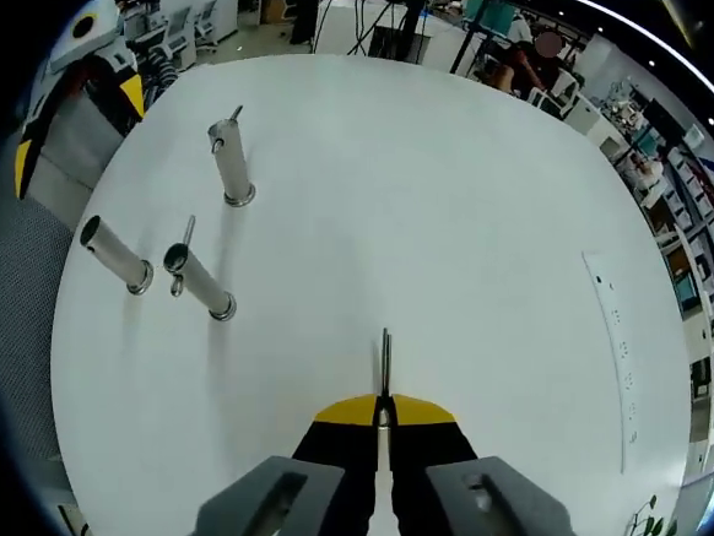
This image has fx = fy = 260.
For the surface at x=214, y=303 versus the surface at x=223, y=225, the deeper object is the surface at x=223, y=225.
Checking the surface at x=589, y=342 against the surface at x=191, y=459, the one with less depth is the surface at x=191, y=459.
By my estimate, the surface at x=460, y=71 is 151 centimeters from the camera.
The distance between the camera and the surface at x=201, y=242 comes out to 17 centimeters.
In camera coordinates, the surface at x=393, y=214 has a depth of 20 centimeters.
